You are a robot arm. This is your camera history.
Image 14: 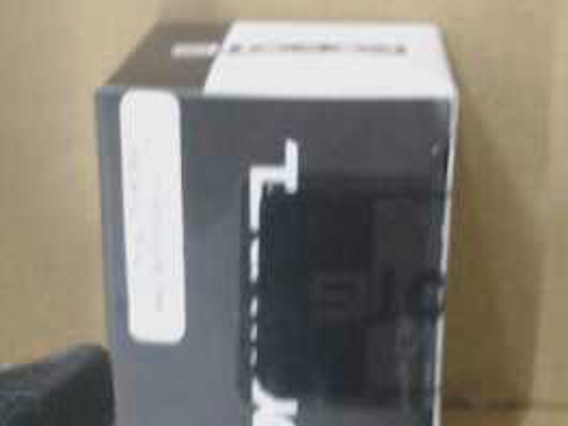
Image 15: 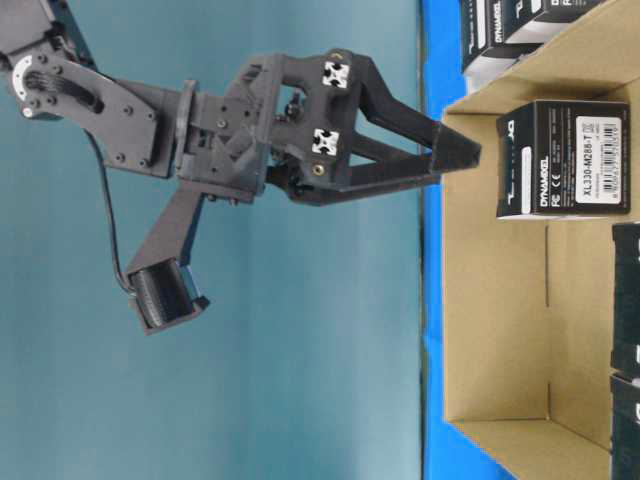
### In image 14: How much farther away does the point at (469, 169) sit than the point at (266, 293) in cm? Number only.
4.8

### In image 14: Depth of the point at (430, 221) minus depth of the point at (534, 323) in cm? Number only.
-6.0

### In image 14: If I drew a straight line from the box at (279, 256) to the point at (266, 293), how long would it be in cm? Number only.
0.6

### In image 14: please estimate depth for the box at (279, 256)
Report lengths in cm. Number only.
18.8

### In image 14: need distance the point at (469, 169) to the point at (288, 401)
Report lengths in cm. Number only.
6.3

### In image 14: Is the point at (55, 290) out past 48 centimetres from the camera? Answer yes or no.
no

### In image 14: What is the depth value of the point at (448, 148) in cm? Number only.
18.3

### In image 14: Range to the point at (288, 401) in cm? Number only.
19.3

